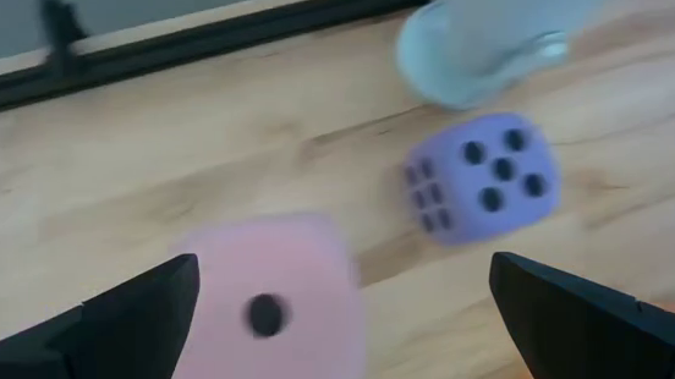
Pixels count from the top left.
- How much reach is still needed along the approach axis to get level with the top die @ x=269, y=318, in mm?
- 33 mm.
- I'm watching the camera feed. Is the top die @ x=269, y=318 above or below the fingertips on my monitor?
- Below.
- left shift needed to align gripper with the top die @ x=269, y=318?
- Yes.
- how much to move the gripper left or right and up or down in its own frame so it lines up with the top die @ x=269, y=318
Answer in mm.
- Left: 28 mm / down: 44 mm.
